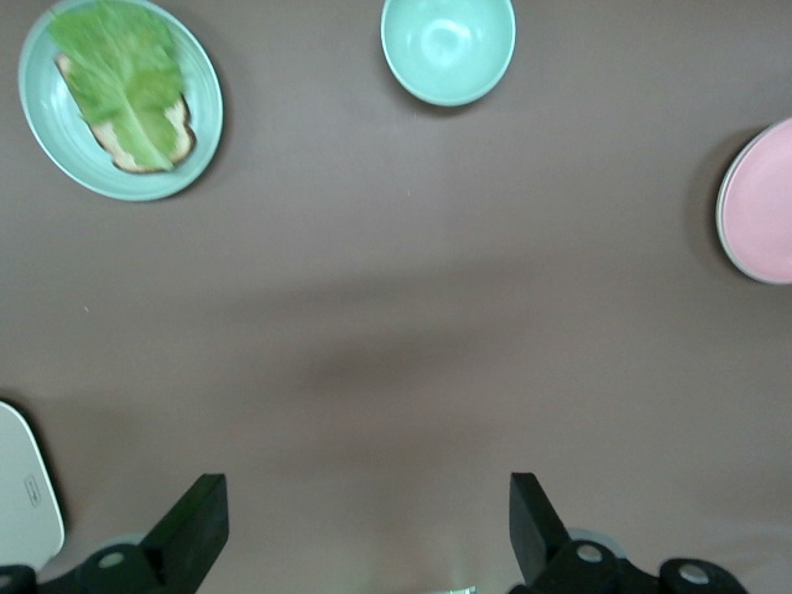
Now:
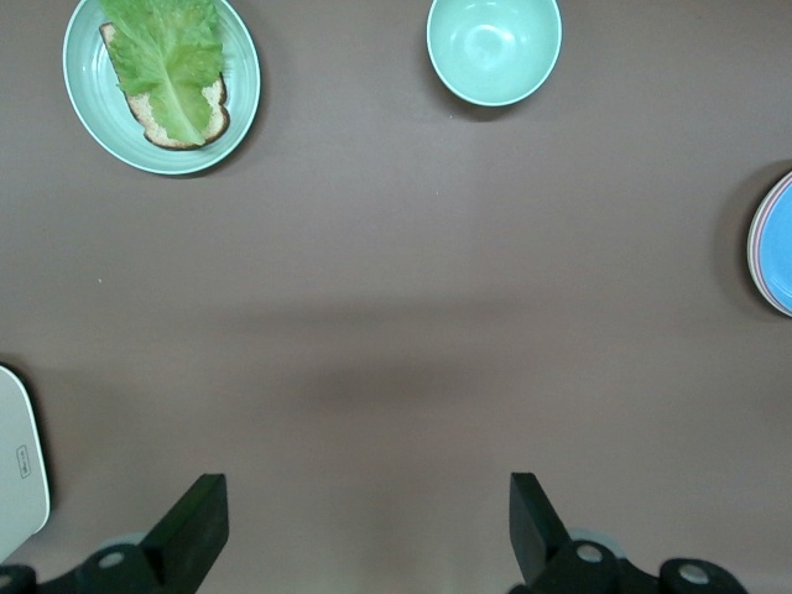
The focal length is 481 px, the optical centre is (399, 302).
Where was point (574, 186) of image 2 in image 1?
[543, 173]
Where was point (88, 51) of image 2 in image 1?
[46, 85]
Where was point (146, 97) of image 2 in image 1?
[110, 125]
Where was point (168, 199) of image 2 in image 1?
[144, 224]
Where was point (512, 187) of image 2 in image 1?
[482, 180]
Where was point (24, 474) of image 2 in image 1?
[34, 502]
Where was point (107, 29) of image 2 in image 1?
[62, 60]
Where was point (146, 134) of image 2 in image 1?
[114, 161]
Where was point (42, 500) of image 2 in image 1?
[56, 525]
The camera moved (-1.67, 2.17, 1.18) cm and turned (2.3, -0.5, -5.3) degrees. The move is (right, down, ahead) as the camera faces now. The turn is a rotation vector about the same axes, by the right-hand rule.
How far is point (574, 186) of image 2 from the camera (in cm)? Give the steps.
In image 1: (543, 173)
Lens distortion: small
Corrected for the turn = (543, 173) rotated by (-2.3, 0.5, 5.3) degrees = (557, 207)
Parallax in y = 207 − 186 = 21 px
Pixels from centre = 207 − 302 = -95 px
Depth = (focal length × move down − pixels from centre × move ahead) / parallax = (481 × 2.17 − (-95) × 1.18) / 21 = (1043.77 − (-112.1)) / 21 = 1155.87 / 21 = 55.0 cm
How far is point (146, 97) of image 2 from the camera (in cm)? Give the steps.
In image 1: (110, 125)
Lens distortion: small
Corrected for the turn = (110, 125) rotated by (-2.3, 0.5, 5.3) degrees = (136, 122)
Parallax in y = 122 − 97 = 25 px
Pixels from centre = 122 − 302 = -180 px
Depth = (focal length × move down − pixels from centre × move ahead) / parallax = (481 × 2.17 − (-180) × 1.18) / 25 = (1043.77 − (-212.4)) / 25 = 1256.17 / 25 = 50.2 cm
